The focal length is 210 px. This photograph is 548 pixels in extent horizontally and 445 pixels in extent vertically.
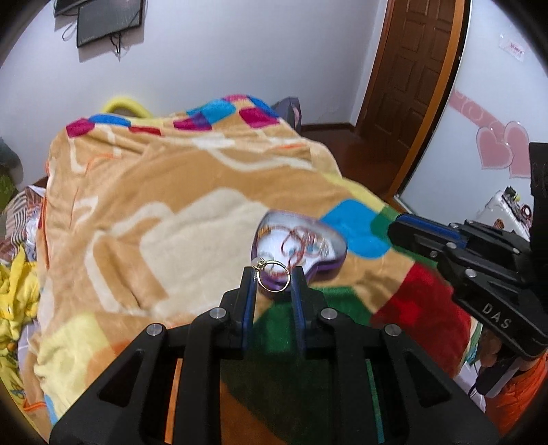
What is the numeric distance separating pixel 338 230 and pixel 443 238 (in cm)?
16.8

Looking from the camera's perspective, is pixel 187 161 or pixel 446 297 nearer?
pixel 446 297

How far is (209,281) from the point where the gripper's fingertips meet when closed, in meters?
0.099

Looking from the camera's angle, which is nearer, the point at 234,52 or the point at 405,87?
the point at 234,52

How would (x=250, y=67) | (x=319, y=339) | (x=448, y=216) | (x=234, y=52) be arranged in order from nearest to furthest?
(x=319, y=339) → (x=448, y=216) → (x=234, y=52) → (x=250, y=67)

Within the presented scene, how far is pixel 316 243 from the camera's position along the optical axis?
221mm

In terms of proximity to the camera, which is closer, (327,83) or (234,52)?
(234,52)

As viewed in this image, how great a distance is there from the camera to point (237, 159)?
0.334 m

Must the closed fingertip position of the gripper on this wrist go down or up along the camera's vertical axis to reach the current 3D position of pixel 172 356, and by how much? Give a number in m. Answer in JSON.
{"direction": "down", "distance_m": 0.018}

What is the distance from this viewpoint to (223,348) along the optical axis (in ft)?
0.214

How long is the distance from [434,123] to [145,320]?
4.079 ft

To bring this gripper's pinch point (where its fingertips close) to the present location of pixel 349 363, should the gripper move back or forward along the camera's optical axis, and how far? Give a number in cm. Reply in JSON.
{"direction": "back", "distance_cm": 7.9}

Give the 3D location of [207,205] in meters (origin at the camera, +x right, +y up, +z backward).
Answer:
(-0.087, 0.020, -0.264)

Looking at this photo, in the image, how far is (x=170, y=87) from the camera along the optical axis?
0.969 metres

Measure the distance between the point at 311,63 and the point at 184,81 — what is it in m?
0.951

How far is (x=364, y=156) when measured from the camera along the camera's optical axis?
5.418ft

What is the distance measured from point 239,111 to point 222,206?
47.5cm

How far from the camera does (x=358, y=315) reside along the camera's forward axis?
0.594 ft

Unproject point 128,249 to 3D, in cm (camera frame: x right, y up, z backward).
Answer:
(-17.0, -3.3, -20.2)

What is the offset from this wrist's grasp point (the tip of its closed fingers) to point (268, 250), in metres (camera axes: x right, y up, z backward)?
(-0.006, 0.005, -0.080)

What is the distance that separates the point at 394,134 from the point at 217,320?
2004 mm

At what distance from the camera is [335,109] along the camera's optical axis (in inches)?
68.80

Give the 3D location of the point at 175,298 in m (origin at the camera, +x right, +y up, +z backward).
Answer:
(-0.096, -0.076, -0.179)

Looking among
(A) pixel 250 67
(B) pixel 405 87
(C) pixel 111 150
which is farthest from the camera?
(B) pixel 405 87

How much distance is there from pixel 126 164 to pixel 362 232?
439 mm

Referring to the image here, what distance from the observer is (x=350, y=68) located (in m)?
1.444

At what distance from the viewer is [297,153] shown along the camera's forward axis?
474mm
